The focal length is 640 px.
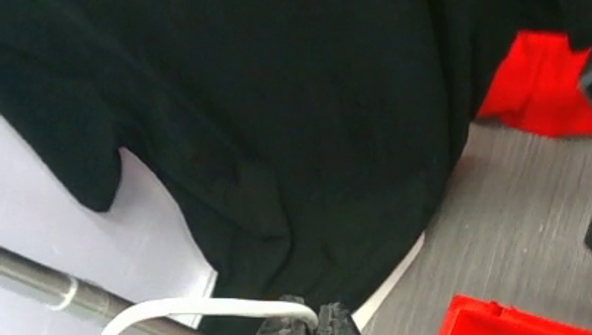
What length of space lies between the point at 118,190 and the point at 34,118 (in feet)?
0.32

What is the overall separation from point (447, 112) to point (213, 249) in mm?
298

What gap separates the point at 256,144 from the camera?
21.52 inches

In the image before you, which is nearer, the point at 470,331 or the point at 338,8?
the point at 338,8

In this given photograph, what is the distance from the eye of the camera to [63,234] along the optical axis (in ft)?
1.93

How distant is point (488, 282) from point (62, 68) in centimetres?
38.1

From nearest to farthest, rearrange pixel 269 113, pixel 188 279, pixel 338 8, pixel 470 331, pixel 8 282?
1. pixel 8 282
2. pixel 338 8
3. pixel 470 331
4. pixel 269 113
5. pixel 188 279

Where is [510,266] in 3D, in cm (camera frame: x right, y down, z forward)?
(17.4, 8.0, 50.3)

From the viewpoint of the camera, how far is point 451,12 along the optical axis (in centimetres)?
39.8

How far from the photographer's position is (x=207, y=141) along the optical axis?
55.7 cm

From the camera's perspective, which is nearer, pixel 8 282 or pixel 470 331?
pixel 8 282

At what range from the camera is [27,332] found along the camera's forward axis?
56.4 centimetres

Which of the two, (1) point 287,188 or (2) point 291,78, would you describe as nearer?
(2) point 291,78

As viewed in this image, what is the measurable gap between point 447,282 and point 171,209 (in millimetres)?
299

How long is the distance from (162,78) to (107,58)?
0.136ft

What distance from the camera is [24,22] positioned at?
467mm

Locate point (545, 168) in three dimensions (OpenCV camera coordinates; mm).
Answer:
(209, 1, 526)

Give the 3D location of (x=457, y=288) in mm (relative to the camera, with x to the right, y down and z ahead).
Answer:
(136, 102, 521)

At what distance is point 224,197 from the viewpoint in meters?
0.60

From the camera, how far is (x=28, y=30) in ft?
1.56

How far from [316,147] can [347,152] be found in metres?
0.03

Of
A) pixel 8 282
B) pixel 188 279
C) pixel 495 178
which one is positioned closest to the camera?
pixel 8 282

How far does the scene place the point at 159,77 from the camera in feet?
1.62
